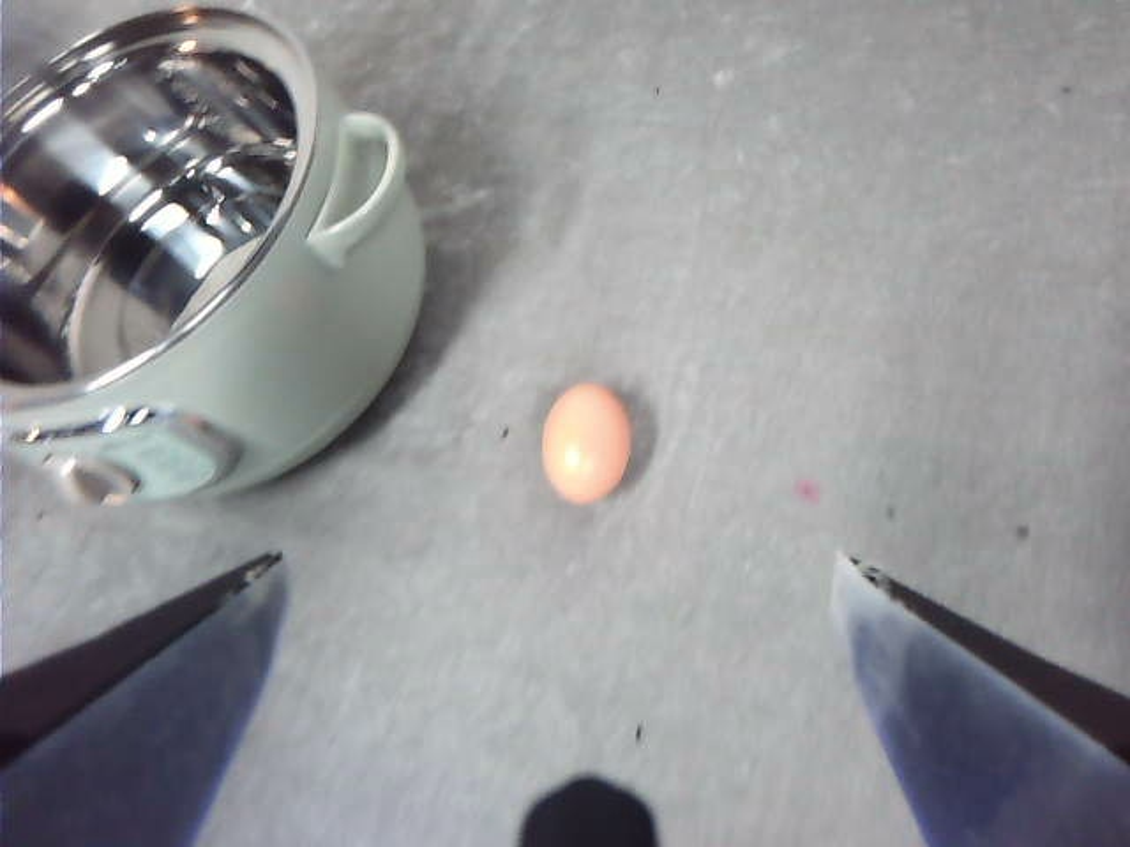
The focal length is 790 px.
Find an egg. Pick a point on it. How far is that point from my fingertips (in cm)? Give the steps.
Where the fingertips would meet: pixel (585, 612), depth ~ 12.3 cm
Egg: pixel (587, 436), depth ~ 37.2 cm
Ahead = object depth - fingertip depth = 37.2 - 12.3 = 24.9 cm
Right of the fingertips ~ 0.3 cm
Down from the fingertips ~ -2.2 cm
Straight-line distance = sqrt(ahead**2 + right**2 + down**2) = sqrt(24.9**2 + 0.3**2 + (-2.2)**2) = 25.0 cm
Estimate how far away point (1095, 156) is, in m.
0.40
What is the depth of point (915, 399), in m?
0.37
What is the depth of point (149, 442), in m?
0.36
